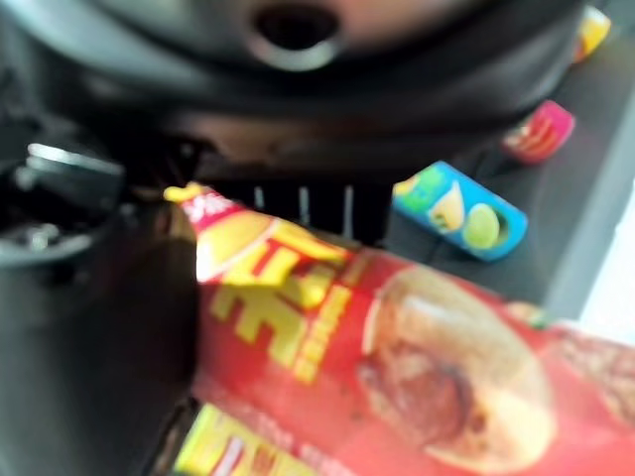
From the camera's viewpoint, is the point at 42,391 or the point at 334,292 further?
the point at 334,292

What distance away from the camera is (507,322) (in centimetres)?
7.3

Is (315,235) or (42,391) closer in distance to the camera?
(42,391)

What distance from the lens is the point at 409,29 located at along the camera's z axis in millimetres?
42

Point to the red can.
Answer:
(398, 346)

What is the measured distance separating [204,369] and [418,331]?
5.7 cm

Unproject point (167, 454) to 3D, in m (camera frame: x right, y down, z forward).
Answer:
(-0.039, 0.055, 0.079)

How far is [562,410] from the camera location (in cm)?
6.3

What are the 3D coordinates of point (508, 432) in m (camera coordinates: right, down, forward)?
(0.042, 0.040, 0.065)

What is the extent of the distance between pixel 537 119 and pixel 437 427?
383mm

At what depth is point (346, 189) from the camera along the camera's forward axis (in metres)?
0.097

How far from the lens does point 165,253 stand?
2.60 inches

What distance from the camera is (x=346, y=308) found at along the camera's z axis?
0.251 ft

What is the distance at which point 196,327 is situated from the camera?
0.264 feet

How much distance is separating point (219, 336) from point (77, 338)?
0.033m

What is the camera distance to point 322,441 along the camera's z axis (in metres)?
0.074

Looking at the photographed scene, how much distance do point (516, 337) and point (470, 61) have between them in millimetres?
60
